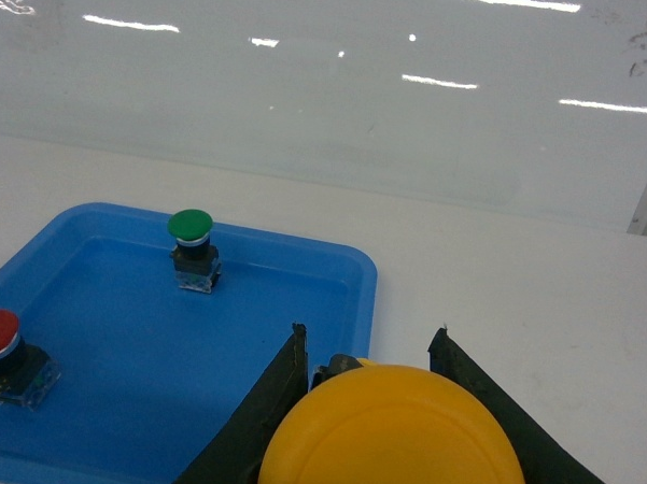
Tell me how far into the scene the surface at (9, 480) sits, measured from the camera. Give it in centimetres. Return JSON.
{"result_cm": 25.4}
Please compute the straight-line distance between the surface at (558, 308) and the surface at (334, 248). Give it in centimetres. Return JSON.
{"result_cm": 23.8}
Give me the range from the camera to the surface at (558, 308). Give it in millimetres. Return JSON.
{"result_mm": 438}
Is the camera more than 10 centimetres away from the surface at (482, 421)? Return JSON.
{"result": false}
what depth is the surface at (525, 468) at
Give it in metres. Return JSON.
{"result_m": 0.061}
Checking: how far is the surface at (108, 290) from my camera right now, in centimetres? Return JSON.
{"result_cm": 40.3}
